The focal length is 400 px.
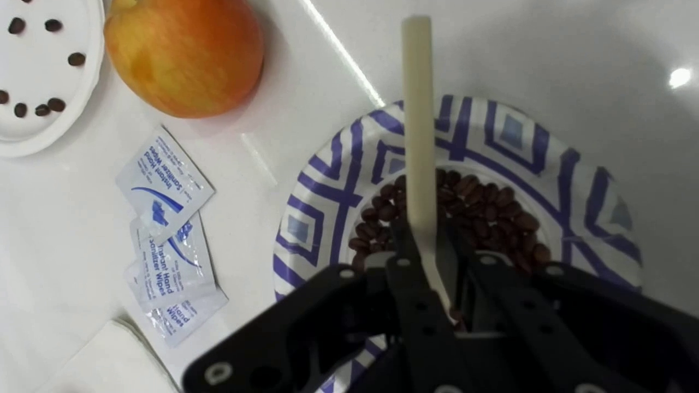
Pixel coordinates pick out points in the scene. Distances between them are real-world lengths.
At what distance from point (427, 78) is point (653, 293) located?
13.9 cm

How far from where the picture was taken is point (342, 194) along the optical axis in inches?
7.66

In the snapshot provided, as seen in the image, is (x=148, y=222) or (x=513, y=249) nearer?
(x=513, y=249)

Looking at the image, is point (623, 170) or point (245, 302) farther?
point (245, 302)

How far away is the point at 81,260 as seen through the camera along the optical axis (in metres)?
0.274

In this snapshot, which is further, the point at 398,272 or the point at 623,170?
the point at 623,170

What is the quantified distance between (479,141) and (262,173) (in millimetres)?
122

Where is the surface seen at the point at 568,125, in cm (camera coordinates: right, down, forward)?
(10.1, -3.5, 18.7)

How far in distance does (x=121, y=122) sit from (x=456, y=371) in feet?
0.877

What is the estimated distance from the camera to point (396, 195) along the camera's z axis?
199 mm

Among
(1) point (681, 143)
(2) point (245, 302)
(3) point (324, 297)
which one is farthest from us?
(2) point (245, 302)

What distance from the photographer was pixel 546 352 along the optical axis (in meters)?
0.080

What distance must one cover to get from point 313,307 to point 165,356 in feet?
0.643

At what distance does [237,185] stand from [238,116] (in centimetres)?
4.1

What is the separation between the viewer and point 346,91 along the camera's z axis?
0.218m

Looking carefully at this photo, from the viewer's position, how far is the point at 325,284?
0.114 meters

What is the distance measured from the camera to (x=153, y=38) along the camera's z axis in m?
0.178

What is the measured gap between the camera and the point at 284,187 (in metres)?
0.229

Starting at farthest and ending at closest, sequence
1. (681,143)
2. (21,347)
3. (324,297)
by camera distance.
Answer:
(21,347) → (681,143) → (324,297)

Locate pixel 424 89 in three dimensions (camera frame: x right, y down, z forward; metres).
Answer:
(0.027, -0.041, 0.150)

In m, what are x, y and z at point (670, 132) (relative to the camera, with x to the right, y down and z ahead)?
(0.139, -0.029, 0.176)

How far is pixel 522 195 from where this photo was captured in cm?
18.4

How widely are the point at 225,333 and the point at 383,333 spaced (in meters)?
0.148
